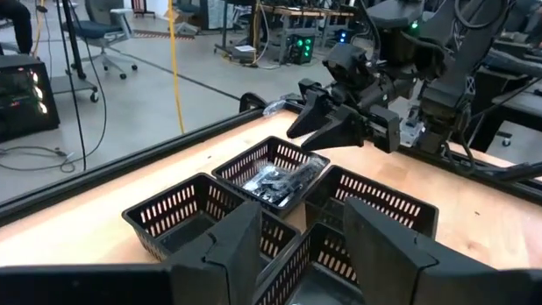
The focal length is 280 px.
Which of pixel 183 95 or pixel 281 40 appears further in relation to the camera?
pixel 281 40

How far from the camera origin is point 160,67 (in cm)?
370.8

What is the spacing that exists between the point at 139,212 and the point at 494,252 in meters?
0.470

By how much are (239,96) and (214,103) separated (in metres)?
0.355

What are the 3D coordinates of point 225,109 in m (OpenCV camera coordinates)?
(-0.451, -0.433, 2.858)

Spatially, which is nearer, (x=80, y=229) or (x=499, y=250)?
(x=80, y=229)

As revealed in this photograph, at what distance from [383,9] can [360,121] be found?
14.6cm

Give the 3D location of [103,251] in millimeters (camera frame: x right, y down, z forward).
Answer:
(-185, 110, 311)

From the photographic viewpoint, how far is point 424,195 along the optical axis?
0.493 m

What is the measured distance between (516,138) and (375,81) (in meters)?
3.509

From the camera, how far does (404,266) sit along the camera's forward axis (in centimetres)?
6.3

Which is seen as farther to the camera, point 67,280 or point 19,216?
point 19,216

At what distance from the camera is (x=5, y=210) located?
0.324m

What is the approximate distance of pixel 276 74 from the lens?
4.142m

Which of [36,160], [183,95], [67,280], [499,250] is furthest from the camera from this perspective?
[183,95]

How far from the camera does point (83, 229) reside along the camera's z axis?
0.335 m

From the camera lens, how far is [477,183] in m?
0.551

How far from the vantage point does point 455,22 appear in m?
0.411

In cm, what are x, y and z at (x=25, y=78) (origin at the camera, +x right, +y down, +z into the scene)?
(-161.0, -48.7, 187.9)

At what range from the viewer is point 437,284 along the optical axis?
0.052 m

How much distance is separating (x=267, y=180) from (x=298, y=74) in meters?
4.071

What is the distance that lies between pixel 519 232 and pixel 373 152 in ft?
0.901

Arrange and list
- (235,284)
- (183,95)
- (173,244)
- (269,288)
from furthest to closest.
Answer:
(183,95) → (173,244) → (269,288) → (235,284)
